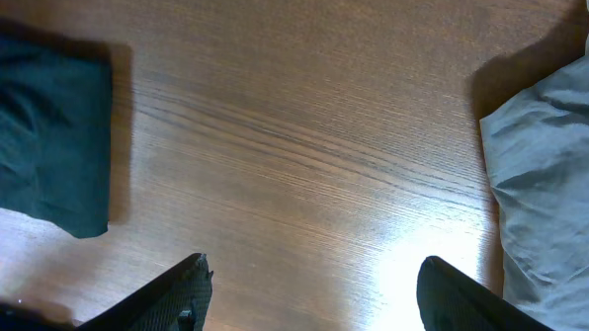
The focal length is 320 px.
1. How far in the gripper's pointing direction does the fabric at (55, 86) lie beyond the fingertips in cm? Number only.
22.1
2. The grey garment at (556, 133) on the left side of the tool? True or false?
False.
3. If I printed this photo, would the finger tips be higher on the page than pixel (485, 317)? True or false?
True.
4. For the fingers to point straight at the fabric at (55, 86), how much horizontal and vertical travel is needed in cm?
24.1 left, 0.6 up
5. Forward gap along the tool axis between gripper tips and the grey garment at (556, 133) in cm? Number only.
15.2
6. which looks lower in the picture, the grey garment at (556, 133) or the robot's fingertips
The robot's fingertips.
